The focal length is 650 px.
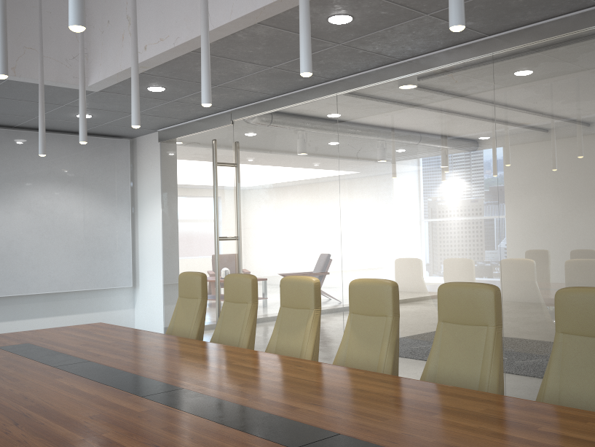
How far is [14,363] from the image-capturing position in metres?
4.50

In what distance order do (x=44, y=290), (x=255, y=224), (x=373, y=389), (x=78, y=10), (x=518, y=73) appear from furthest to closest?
(x=44, y=290)
(x=255, y=224)
(x=518, y=73)
(x=373, y=389)
(x=78, y=10)

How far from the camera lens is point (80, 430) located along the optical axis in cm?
285

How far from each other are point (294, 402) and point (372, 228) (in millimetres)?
3941

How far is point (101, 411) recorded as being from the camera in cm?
316

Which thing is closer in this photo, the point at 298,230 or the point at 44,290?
the point at 298,230

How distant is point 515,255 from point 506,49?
1839mm

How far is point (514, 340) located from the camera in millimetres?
5754

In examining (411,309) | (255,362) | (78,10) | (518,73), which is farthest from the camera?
(411,309)

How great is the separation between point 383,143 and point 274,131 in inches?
72.5

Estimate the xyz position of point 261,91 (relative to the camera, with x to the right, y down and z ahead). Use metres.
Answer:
(-0.43, -1.60, 7.83)

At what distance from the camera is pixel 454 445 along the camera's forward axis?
252 centimetres

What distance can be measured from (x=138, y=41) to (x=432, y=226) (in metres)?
3.44

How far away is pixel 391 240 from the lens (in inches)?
268

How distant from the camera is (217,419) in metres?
2.96

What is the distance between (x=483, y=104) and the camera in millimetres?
5971

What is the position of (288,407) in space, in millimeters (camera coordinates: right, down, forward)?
(-46, 892, 3137)

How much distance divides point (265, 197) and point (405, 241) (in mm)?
2341

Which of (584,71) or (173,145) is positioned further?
(173,145)

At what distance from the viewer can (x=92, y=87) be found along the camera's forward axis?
7.32 meters

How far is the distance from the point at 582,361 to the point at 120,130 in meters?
8.40

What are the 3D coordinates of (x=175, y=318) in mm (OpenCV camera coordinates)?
(-1236, 956, 6531)
